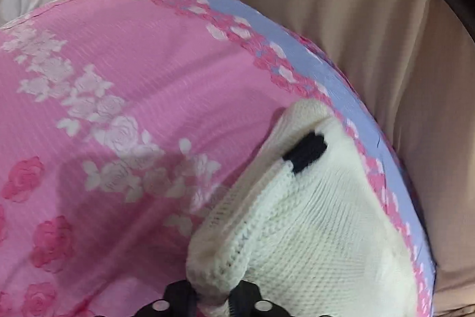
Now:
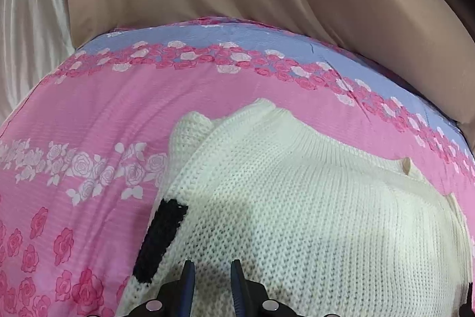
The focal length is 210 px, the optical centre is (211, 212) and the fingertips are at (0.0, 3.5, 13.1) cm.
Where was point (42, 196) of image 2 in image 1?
[43, 138]
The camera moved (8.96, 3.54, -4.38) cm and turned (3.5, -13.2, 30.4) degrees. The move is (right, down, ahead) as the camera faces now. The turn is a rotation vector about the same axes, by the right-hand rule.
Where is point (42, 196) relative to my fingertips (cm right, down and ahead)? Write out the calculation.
Same point in image 1: (43, 138)
Lens distortion: too large to triangulate
Estimated depth ≈ 18.3 cm
Right of the camera ≈ -19.4 cm
Down from the camera ≈ -1.9 cm
From the fingertips = (right, down, depth) - fingertips = (-19.4, -1.9, 18.3) - (0.0, 3.5, 13.1) = (-19.4, -5.4, 5.2) cm
Is that point where the fingertips would close? no
